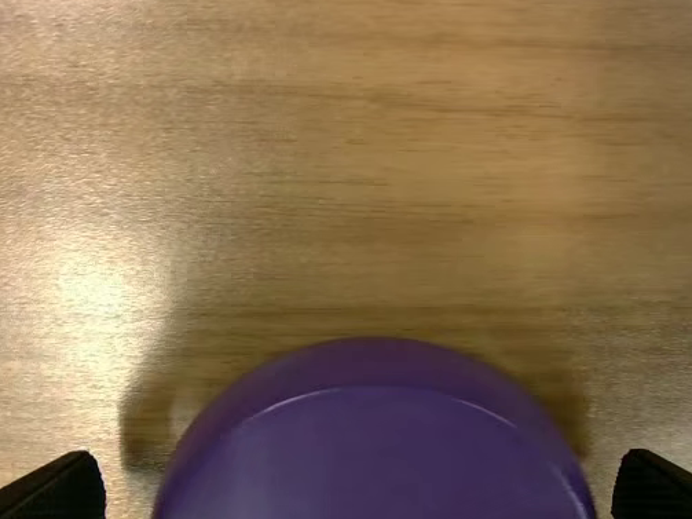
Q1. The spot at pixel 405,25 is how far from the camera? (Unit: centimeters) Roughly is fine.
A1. approx. 9 centimeters

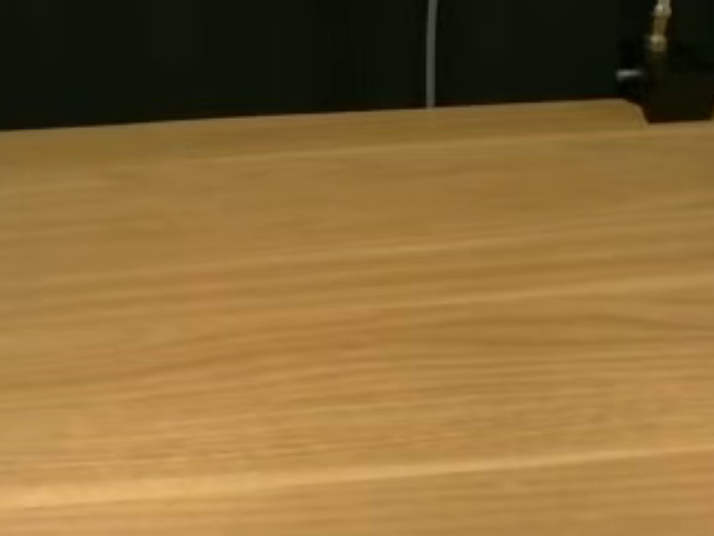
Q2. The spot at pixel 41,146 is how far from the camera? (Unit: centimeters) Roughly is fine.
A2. approx. 56 centimeters

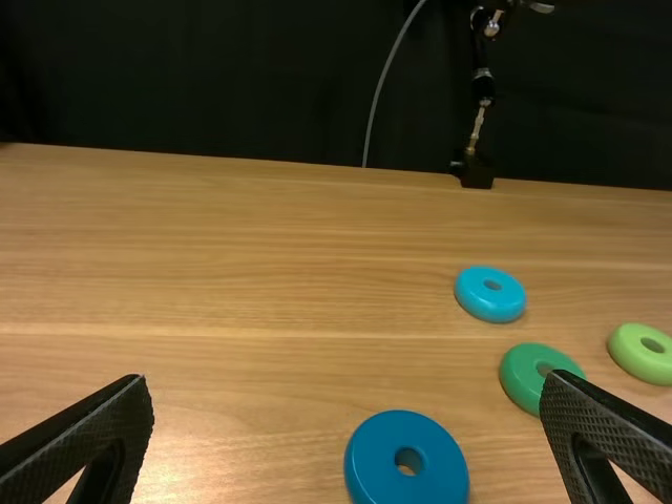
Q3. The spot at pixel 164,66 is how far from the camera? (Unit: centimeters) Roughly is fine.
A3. approx. 60 centimeters

